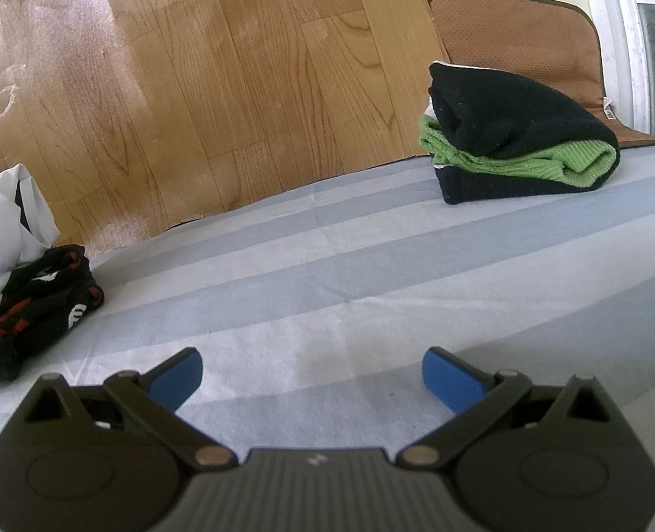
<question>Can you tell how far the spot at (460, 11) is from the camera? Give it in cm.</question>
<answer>38 centimeters</answer>
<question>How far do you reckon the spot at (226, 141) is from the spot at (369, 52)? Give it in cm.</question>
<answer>24 centimeters</answer>
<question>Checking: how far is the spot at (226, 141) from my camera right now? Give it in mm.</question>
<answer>467 millimeters</answer>
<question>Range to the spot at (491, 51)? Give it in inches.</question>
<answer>16 inches</answer>
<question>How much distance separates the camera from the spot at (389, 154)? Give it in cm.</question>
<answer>49 centimeters</answer>
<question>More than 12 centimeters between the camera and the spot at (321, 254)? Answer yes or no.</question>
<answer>Yes</answer>
